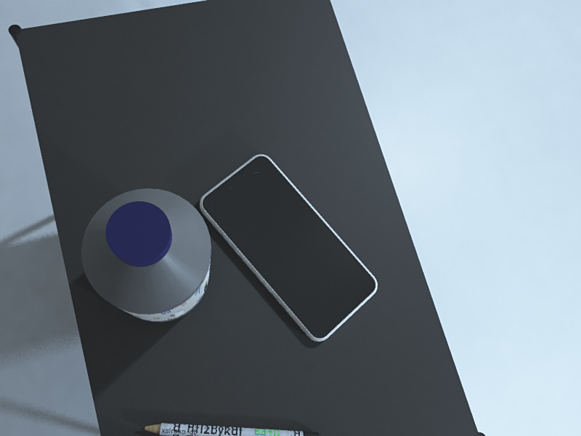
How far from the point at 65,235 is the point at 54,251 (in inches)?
18.10

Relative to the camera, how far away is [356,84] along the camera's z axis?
1.498 feet

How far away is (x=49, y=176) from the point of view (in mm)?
396

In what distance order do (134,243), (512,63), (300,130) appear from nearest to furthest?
(134,243)
(300,130)
(512,63)

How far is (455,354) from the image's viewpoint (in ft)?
2.838

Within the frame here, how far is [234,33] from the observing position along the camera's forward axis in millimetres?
449

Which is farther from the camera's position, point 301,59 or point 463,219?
point 463,219

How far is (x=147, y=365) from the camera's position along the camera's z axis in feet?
1.234

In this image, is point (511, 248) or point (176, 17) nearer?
point (176, 17)

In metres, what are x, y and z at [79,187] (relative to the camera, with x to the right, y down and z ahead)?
(-0.158, -0.023, 0.398)

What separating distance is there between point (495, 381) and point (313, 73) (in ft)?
2.124

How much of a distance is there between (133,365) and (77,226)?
10.9cm

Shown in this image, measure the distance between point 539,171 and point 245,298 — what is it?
0.767 metres

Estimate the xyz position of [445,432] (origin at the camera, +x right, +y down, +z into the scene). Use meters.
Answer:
(0.116, 0.160, 0.398)

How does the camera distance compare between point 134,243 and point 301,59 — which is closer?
point 134,243

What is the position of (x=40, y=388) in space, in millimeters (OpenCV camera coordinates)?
(-355, 242, 756)

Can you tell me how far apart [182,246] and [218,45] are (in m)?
0.229

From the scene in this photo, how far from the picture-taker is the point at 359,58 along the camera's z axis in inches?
38.14

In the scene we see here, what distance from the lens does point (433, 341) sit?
41.3 cm

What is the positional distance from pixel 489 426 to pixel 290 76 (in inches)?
26.66

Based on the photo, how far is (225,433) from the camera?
0.366m

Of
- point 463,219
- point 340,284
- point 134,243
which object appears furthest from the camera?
point 463,219

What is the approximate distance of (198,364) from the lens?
382 mm
